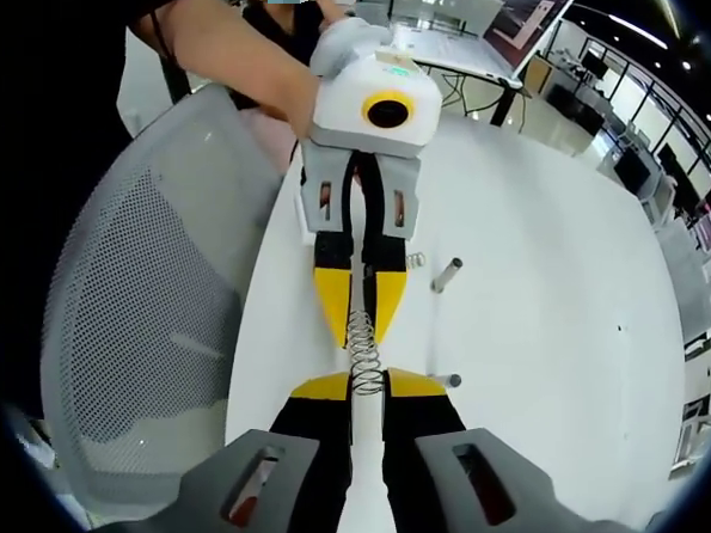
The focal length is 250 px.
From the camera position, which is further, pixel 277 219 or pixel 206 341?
pixel 277 219

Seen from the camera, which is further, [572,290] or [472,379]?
[572,290]

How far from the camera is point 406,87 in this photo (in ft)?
0.331

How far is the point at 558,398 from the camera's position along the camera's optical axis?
0.681ft

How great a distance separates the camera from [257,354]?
0.226 meters

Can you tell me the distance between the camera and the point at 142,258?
16.4 centimetres

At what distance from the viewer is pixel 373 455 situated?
18.7 cm

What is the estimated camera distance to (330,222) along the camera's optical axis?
15.0cm

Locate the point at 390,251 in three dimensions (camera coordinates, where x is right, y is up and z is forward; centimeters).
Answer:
(2.2, 0.9, 15.8)

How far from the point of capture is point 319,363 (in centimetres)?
22.7

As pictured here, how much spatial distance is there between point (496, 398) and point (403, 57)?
0.307 meters

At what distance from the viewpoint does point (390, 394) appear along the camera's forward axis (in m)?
0.085

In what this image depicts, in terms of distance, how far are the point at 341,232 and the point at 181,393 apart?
0.735 feet

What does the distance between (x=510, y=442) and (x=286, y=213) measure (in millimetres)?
386

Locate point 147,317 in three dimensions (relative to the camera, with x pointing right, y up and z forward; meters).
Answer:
(-0.185, -0.046, 0.165)

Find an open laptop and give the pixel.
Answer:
[528,22]

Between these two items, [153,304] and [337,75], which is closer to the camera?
[337,75]

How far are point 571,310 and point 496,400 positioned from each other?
0.626 feet
